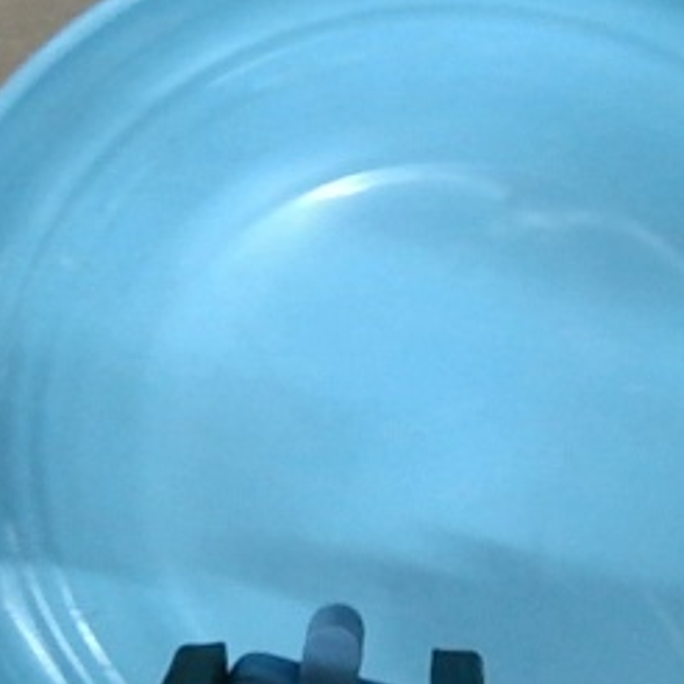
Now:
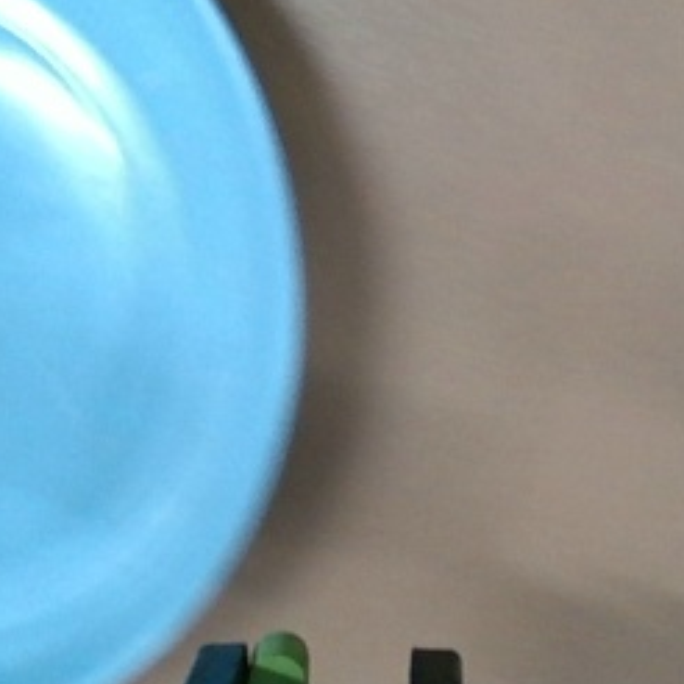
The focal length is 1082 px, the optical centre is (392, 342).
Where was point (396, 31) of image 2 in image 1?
out of view
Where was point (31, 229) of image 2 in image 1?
[639, 441]
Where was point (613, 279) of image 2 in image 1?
out of view
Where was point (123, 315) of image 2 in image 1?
out of view
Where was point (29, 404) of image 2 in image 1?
[627, 637]
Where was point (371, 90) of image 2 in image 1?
out of view
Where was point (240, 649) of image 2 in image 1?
on the gripper
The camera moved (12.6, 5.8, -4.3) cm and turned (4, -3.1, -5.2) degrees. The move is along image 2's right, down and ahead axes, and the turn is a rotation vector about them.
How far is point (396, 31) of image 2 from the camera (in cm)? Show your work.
Match in image 1: out of view, so can't triangulate
Estimated depth ≈ 20.9 cm
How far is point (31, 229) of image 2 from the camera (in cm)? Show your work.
Match in image 1: (639, 441)
Lens distortion: small
With the camera's turn undone = (639, 441) rotated by (-4, 3.1, 5.2) degrees = (690, 545)
Disparity in x = 690 − 31 = 659 px
Pixels from centre = 690 − 392 = 298 px
Depth = (focal length × move right − pixels from centre × move ahead) / disparity = (1082 × 12.6 − 298 × (-4.3)) / 659 = (13633.2 − (-1281.4)) / 659 = 14914.6 / 659 = 22.6 cm
